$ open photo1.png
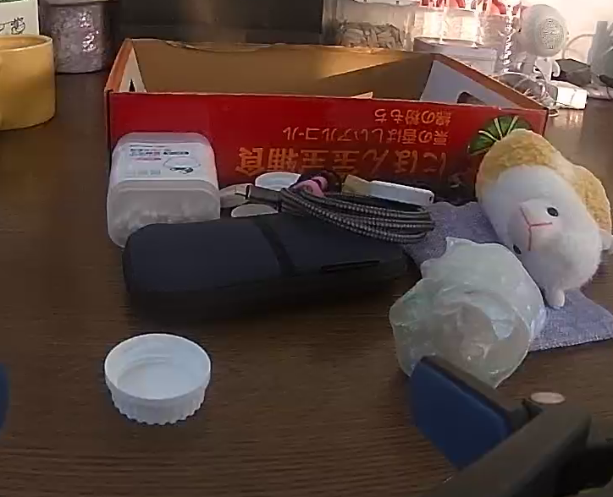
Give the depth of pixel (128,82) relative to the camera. Approximately 49.1 cm
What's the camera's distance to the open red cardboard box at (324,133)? Approximately 42.3 cm
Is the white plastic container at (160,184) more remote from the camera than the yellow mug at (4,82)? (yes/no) No
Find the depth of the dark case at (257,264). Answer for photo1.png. Approximately 29.5 cm
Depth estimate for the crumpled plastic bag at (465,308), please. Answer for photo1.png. Approximately 23.8 cm
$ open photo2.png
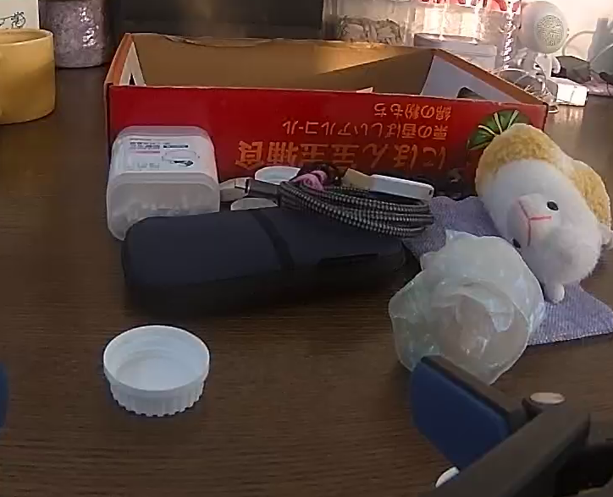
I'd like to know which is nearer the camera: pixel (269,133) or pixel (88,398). Pixel (88,398)
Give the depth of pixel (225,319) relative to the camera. Approximately 29.1 cm
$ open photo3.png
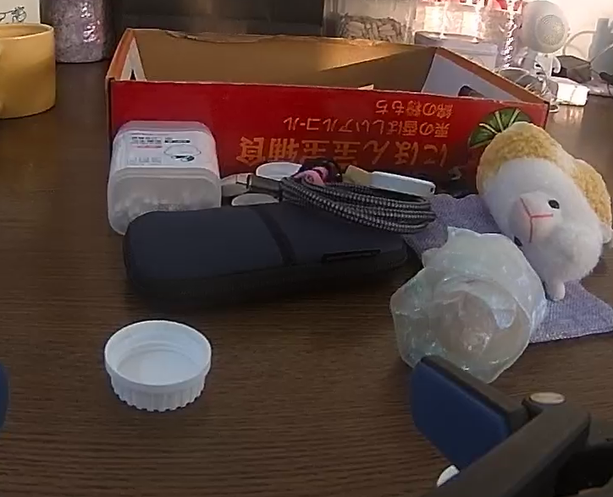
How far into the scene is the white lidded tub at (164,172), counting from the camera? Approximately 33.4 cm
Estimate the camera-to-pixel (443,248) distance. Approximately 25.9 cm
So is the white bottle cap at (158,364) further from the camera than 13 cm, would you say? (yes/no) Yes
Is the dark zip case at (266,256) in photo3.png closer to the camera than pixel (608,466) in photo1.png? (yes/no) No
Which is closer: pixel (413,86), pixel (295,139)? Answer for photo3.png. Pixel (295,139)
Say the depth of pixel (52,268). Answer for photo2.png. Approximately 31.3 cm
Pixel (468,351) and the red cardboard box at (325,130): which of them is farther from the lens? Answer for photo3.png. The red cardboard box at (325,130)
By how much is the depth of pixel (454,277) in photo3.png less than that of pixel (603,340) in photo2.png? 5.9 cm
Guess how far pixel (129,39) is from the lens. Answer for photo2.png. Approximately 55.3 cm
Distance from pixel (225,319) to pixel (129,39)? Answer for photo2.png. Approximately 37.0 cm
